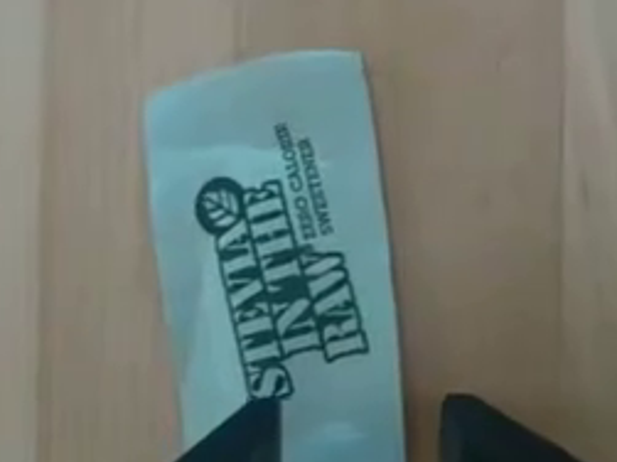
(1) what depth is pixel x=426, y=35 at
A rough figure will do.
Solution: The range from the camera to pixel x=426, y=35 is 5 inches.
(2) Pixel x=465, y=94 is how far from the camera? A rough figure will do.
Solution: Relative to the camera, pixel x=465, y=94 sits at a depth of 4 inches.
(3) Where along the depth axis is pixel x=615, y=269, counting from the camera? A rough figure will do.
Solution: The range from the camera to pixel x=615, y=269 is 4 inches.
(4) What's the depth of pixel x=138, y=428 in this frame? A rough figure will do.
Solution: The depth of pixel x=138, y=428 is 5 inches.
